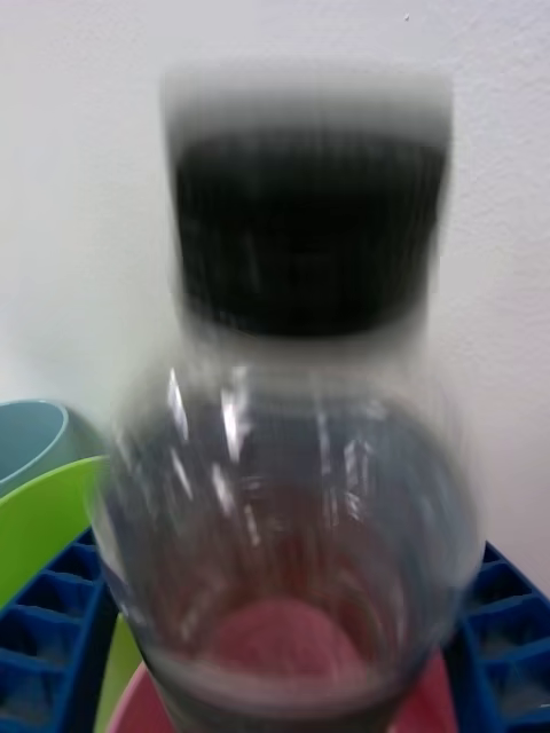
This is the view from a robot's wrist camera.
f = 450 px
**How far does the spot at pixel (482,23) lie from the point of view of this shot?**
6.7 inches.

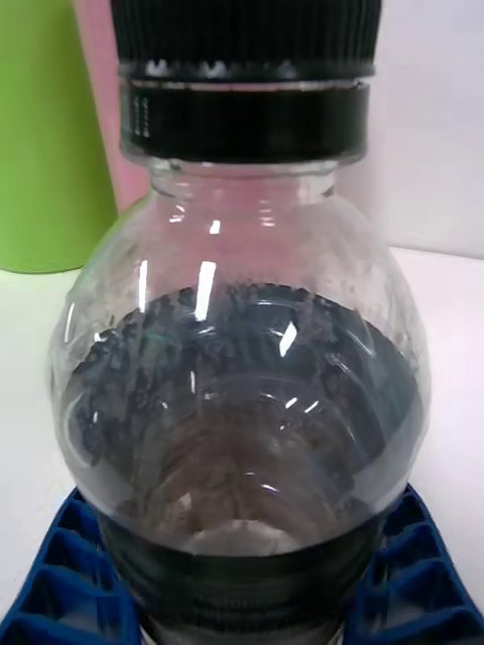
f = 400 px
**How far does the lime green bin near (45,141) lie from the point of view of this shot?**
12.0 inches.

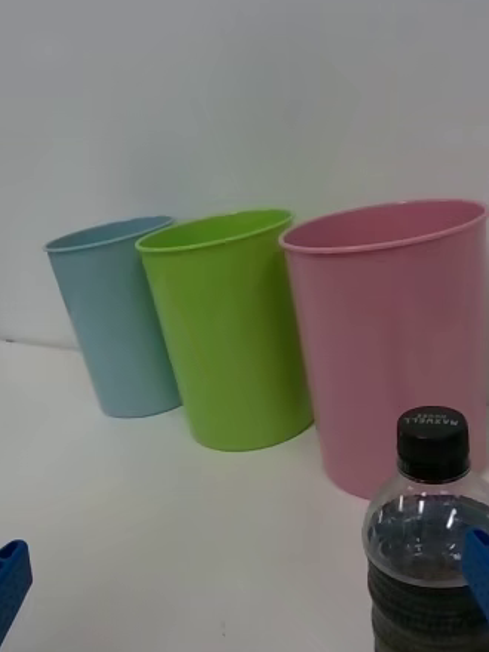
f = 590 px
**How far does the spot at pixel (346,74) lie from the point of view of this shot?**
22.6 inches.

